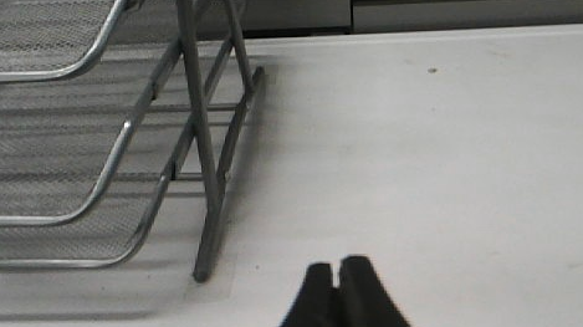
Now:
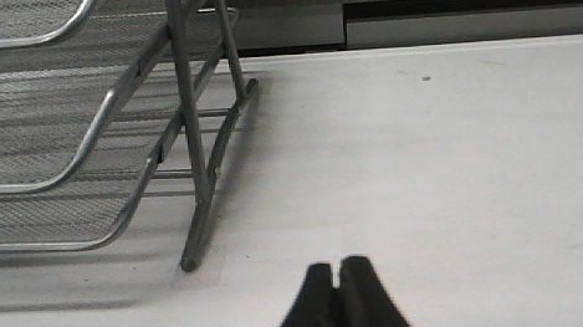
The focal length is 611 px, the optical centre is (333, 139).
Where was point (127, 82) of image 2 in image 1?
[142, 106]
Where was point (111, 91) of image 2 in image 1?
[128, 121]
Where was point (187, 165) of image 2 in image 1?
[197, 169]
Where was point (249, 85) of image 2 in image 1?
[255, 74]
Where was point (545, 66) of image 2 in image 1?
[552, 60]
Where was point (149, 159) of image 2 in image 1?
[163, 177]
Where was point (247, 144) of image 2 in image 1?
[255, 141]
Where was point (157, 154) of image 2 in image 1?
[170, 171]
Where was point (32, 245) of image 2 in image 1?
[51, 262]
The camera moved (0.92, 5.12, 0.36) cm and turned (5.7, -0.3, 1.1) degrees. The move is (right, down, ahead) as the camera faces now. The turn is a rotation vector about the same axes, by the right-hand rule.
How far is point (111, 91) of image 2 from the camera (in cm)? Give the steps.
Same point in image 1: (128, 121)
Lens distortion: small
With the camera's turn undone = (128, 121) rotated by (-5.7, 0.3, -1.1) degrees = (131, 186)
Disparity in y = 186 − 91 = 95 px
Pixels from centre = 186 − 139 = 47 px
Depth = (focal length × move down − pixels from centre × move ahead) ÷ disparity = (611 × 5.12 − 47 × 0.36) ÷ 95 = (3128.32 − 16.92) ÷ 95 = 3111.4 ÷ 95 = 32.8 cm
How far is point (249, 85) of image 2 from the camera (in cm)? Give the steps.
Same point in image 1: (255, 74)
Lens distortion: small
With the camera's turn undone = (255, 74) rotated by (-5.7, 0.3, -1.1) degrees = (258, 137)
Disparity in y = 137 − 85 = 52 px
Pixels from centre = 137 − 139 = -2 px
Depth = (focal length × move down − pixels from centre × move ahead) ÷ disparity = (611 × 5.12 − (-2) × 0.36) ÷ 52 = (3128.32 − (-0.72)) ÷ 52 = 3129.04 ÷ 52 = 60.2 cm
